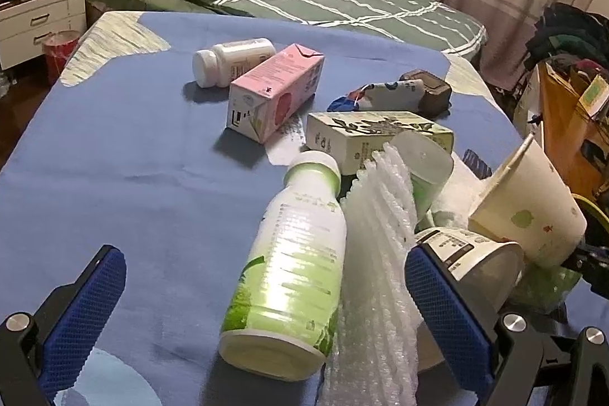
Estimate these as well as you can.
### If the white bottle at pixel (277, 330) and the white paper cup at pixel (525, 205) were accidentally swapped, on which side of the white bottle at pixel (277, 330) would the white paper cup then be, left or right?
left

### To reach the white bottle at pixel (277, 330) starting at the white paper cup, which would be the wrong way to move in the image, right or left?
right

### If the photo is revealed on screen with an upward wipe, which of the white bottle at pixel (277, 330) or the white paper cup shows up first?
the white bottle

